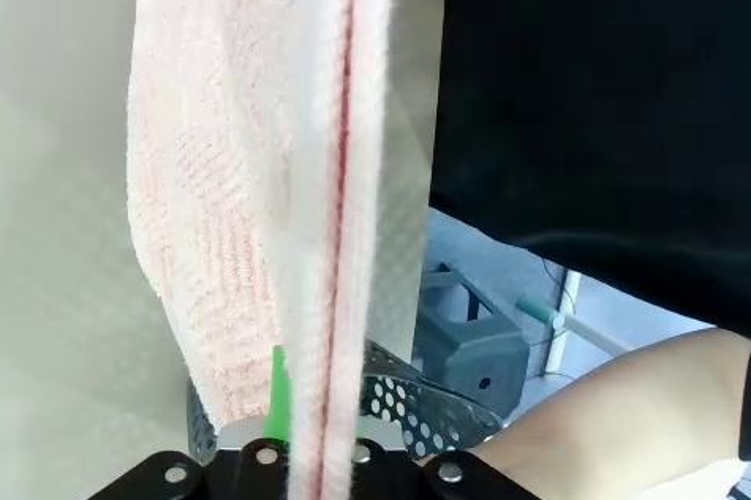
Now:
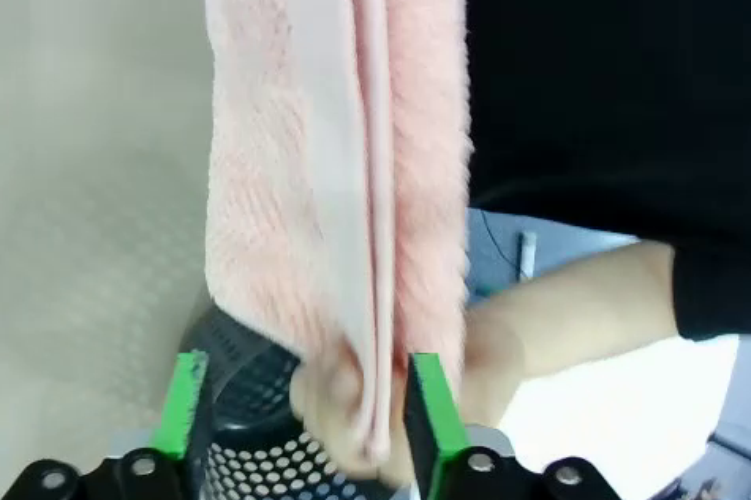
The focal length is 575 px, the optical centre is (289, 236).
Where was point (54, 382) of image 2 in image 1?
[48, 383]
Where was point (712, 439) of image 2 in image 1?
[732, 492]
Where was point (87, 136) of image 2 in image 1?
[107, 117]
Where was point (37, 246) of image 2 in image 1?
[40, 234]
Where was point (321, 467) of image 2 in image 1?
out of view
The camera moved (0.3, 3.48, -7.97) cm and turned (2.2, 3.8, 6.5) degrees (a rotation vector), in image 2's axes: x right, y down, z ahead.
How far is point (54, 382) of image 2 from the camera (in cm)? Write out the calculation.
In image 1: (48, 383)
Lens distortion: too large to triangulate
Depth ~ 59.0 cm
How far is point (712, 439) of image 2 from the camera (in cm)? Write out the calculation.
In image 1: (732, 492)
Lens distortion: too large to triangulate
Depth ~ 132.5 cm
